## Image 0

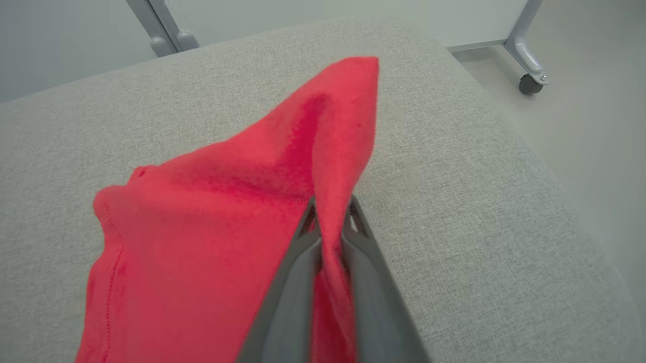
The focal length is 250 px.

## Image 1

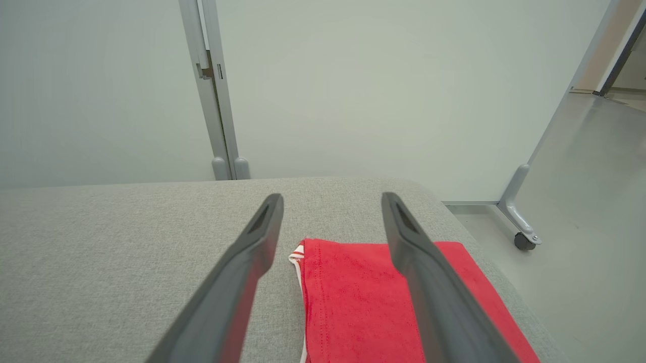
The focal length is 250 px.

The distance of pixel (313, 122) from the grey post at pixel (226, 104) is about 10 inches.
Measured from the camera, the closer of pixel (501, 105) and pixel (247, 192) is pixel (247, 192).
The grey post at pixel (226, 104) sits 27 inches from the camera.
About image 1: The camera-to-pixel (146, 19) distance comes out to 21 inches.
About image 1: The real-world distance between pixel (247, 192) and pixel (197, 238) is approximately 5 inches.
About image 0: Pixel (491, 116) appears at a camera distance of 10 inches.
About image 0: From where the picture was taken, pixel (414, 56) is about 12 inches away.
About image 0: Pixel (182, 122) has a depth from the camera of 10 inches.
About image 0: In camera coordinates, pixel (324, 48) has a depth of 12 inches.
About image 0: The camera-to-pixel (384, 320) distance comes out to 2 inches.
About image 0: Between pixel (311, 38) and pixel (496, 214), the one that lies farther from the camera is pixel (311, 38).
